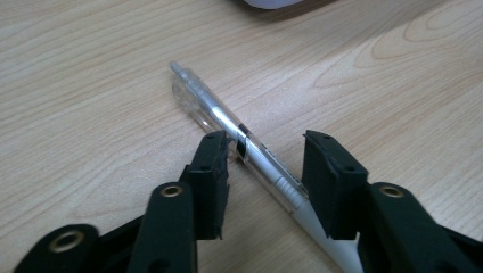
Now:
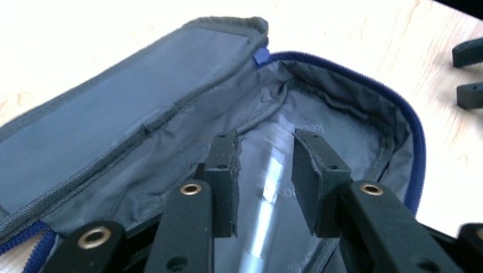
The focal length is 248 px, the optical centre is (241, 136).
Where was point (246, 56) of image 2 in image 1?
out of view
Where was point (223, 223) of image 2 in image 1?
on the gripper
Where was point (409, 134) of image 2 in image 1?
out of view
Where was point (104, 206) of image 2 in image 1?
out of view
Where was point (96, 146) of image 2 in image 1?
out of view
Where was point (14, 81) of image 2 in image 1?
out of view
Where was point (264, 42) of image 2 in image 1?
out of view
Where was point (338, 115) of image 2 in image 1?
out of view
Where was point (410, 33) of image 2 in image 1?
out of view
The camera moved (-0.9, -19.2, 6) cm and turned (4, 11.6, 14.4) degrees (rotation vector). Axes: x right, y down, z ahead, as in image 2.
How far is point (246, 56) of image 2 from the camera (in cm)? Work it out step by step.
Same point in image 1: out of view, so can't triangulate
Depth by eye ≈ 17.3 cm
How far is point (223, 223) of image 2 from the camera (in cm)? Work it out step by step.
Same point in image 1: it moves with the camera, so can't triangulate
Depth by eye ≈ 7.7 cm
